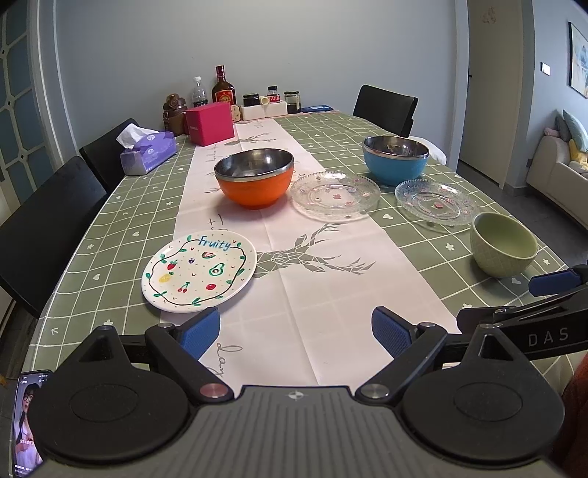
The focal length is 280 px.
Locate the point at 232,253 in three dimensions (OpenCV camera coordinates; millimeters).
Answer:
(-78, 11, 341)

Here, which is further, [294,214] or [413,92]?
[413,92]

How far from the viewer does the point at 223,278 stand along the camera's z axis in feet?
1.008

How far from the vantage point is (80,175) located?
492mm

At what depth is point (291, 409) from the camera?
54 mm

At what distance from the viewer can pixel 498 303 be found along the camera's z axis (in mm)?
245

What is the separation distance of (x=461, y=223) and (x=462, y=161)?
283.5 centimetres

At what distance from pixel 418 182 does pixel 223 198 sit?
358 millimetres

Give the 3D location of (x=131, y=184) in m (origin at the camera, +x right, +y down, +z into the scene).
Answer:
(-0.408, -0.151, 0.588)

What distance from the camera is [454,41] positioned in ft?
3.376

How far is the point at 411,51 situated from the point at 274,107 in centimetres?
81.5

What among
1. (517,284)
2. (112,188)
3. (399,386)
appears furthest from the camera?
(112,188)

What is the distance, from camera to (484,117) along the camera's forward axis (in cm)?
200.3

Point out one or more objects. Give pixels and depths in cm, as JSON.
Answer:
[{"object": "fruit plate", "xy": [199, 273], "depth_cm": 31.6}]

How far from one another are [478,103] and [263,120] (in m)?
2.383

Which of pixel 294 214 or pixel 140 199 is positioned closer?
pixel 294 214

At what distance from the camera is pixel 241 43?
0.912 metres

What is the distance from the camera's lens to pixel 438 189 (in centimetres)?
45.0
